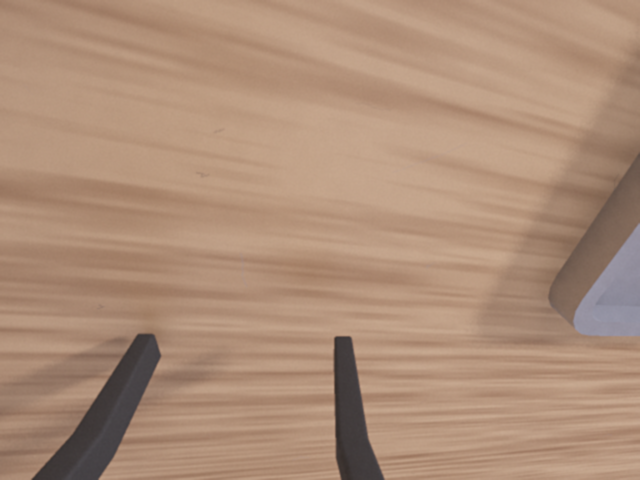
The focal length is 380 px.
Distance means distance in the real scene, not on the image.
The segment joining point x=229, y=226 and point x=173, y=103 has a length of 1.3 in.
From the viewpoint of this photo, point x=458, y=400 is 6.7 in away.
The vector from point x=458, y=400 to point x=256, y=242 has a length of 5.0 in.
